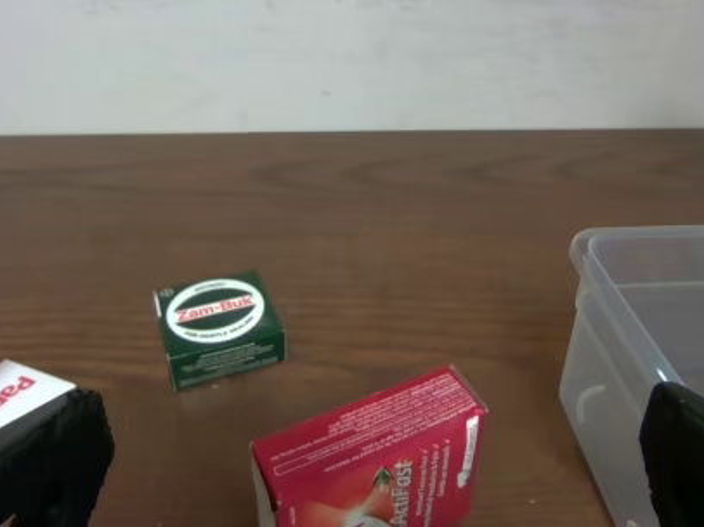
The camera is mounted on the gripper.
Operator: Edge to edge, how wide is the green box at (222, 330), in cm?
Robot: 6.2 cm or so.
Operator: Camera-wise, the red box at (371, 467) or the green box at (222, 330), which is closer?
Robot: It's the red box.
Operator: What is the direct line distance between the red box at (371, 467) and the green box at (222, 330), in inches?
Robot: About 5.7 in apart.
